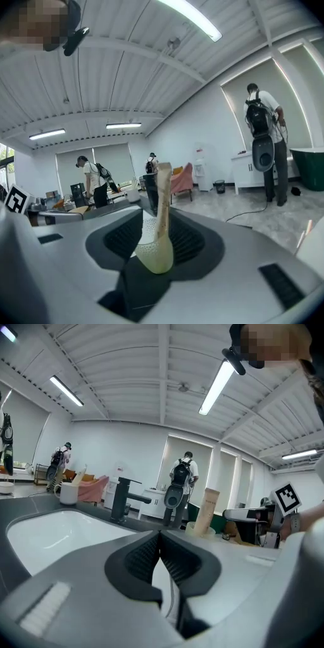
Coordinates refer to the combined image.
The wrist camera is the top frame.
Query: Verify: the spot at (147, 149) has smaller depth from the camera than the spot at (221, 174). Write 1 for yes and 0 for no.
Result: 0
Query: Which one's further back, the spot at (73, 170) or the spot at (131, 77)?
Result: The spot at (73, 170).
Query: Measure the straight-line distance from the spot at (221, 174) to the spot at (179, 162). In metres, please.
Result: 1.59 metres.
